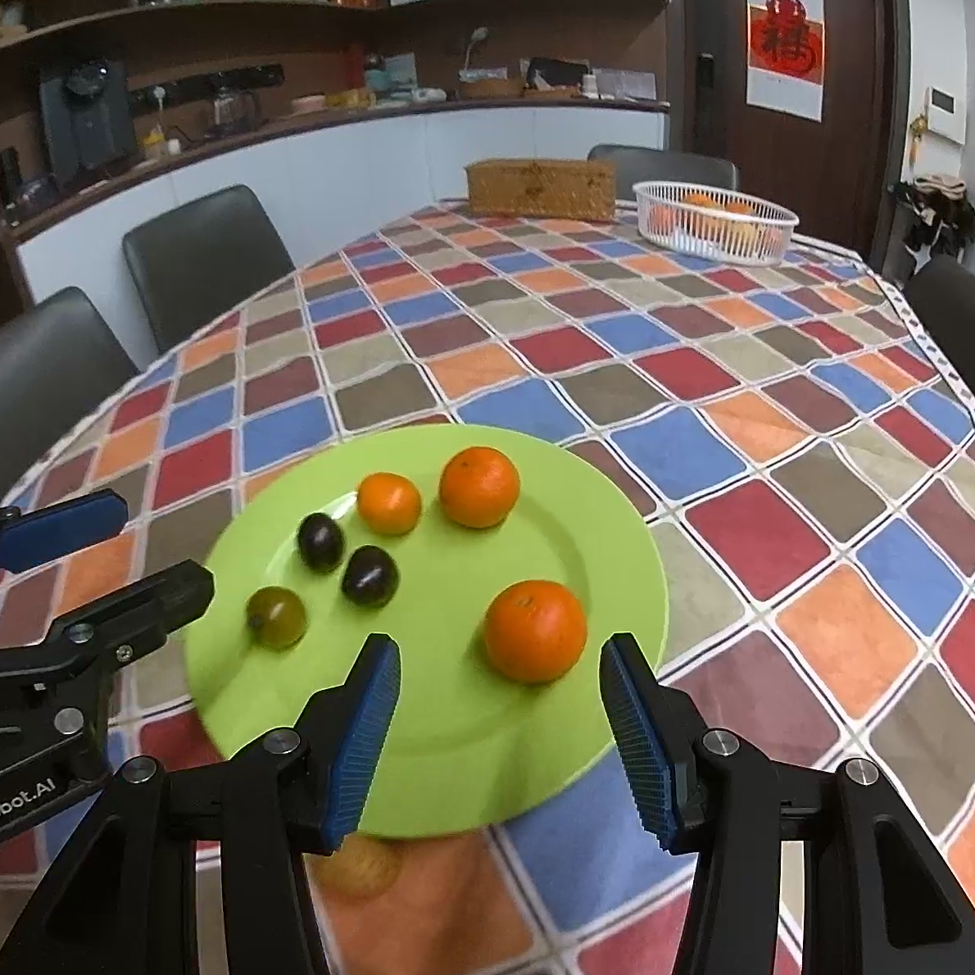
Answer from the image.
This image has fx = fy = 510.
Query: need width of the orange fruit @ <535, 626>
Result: Probably around 1.5 in.
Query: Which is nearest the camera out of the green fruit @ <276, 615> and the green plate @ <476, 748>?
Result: Pretty sure it's the green plate.
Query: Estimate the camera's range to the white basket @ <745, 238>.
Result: It's 22.8 in away.
